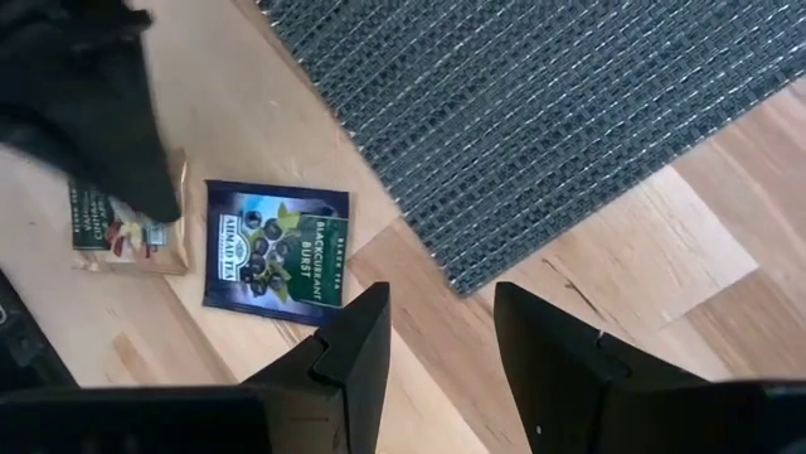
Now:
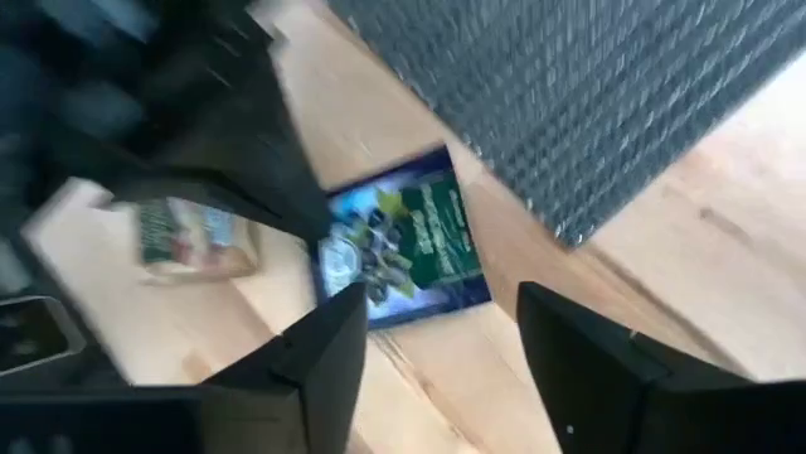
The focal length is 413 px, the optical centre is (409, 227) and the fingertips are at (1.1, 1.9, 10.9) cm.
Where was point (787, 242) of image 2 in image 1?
[623, 319]
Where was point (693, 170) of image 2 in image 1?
[566, 249]
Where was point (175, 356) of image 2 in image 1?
[106, 339]
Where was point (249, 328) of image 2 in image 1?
[178, 320]
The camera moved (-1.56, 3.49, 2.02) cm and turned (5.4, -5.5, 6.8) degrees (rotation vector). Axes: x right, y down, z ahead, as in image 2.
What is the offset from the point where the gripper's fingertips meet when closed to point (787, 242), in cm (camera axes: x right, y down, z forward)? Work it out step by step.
In image 1: (623, 319)
Lens distortion: small
Corrected for the turn = (623, 319) rotated by (-5.4, 5.5, -6.8) degrees = (695, 337)
Parallax in y = 337 - 242 = 95 px
Pixels from centre = 337 - 227 = 110 px
Depth = (focal length * move down - pixels from centre * move ahead) / parallax = (413 * 3.49 - 110 * 2.02) / 95 = (1441.37 - 222.2) / 95 = 1219.17 / 95 = 12.8 cm
Right of the camera ~ 11.9 cm
Down from the camera ~ 0.5 cm
From the fingertips = (right, down, depth) - fingertips = (11.9, 0.5, 12.8) - (1.1, 1.9, 10.9) = (10.8, -1.4, 1.9) cm
If I closed now, would that point be between the fingertips? no
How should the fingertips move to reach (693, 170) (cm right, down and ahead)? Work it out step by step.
In image 1: (566, 249)
Lens distortion: small
Corrected for the turn = (566, 249) rotated by (-5.4, 5.5, -6.8) degrees = (619, 268)
Parallax in y = 268 - 170 = 98 px
Pixels from centre = 268 - 227 = 41 px
Depth = (focal length * move down - pixels from centre * move ahead) / parallax = (413 * 3.49 - 41 * 2.02) / 98 = (1441.37 - 82.82) / 98 = 1358.55 / 98 = 13.9 cm
Right of the camera = (x - centre x) * depth / focal length = (693 - 409) * 13.9 / 413 = 9.6 cm
Down from the camera = (y - centre y) * depth / focal length = (170 - 227) * 13.9 / 413 = -1.9 cm
From the fingertips = (right, down, depth) - fingertips = (9.6, -1.9, 13.9) - (1.1, 1.9, 10.9) = (8.5, -3.8, 3.0) cm
If I closed now, would that point be between the fingertips? no
